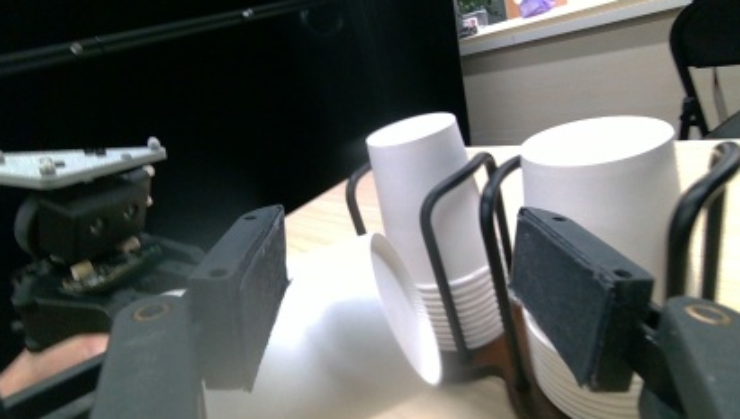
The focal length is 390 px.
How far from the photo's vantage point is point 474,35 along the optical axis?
1.650m

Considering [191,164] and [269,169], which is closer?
[191,164]

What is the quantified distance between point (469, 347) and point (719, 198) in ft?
0.473

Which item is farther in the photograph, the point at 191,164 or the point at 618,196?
the point at 191,164

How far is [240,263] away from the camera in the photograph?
0.251 feet

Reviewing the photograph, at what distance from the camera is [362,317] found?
107 mm

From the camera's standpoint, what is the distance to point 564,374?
7.19 inches

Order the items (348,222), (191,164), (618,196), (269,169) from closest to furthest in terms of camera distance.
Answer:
(618,196), (348,222), (191,164), (269,169)

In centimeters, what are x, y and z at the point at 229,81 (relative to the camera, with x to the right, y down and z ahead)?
(-45.1, -41.0, 124.2)

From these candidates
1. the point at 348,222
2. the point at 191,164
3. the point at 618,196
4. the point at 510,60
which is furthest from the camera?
the point at 510,60

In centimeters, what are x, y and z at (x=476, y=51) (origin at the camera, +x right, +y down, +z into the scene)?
(44.1, -66.0, 162.9)

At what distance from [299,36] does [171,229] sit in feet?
2.644

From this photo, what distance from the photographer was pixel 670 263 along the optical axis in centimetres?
13.4

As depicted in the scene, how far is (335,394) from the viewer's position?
0.363 ft

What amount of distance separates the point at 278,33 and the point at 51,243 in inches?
53.22

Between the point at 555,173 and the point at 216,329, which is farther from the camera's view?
the point at 555,173

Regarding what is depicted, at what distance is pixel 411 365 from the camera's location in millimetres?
108

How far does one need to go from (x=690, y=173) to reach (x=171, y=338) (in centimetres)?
47.2

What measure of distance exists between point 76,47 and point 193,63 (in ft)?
0.950

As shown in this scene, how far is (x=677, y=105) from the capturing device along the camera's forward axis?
4.155ft

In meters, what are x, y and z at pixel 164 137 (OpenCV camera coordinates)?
(-0.597, -0.209, 1.121)

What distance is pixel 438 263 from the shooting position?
0.210 meters

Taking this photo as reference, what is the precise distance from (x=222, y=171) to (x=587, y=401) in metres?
1.232
